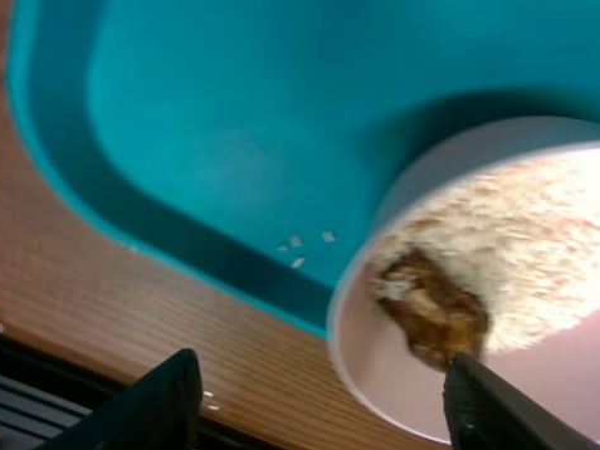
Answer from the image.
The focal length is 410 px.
How far is the spot at pixel (58, 404) from me, looking through this camera, in m? -> Around 0.221 m.
distance camera the spot at pixel (188, 145)
Answer in m. -> Around 0.144 m.
how far the spot at pixel (352, 122) from the spot at pixel (293, 20)
Answer in m. -> Around 0.035 m.
If you measured straight from the spot at pixel (188, 145) to the spot at pixel (248, 233) with a ruler, what would you get, in m? -> Around 0.040 m.
Say the depth of the spot at pixel (477, 421). Answer in m. -> Around 0.075 m.
how far away is the spot at pixel (410, 380) from the spot at pixel (477, 421)
Answer in m. -> Around 0.069 m.
How far off is the spot at pixel (352, 122) from whoever took this picture, in m? -> Around 0.131 m.
Of the spot at pixel (410, 380) and the spot at pixel (293, 20), which is a longer way from the camera? -> The spot at pixel (410, 380).
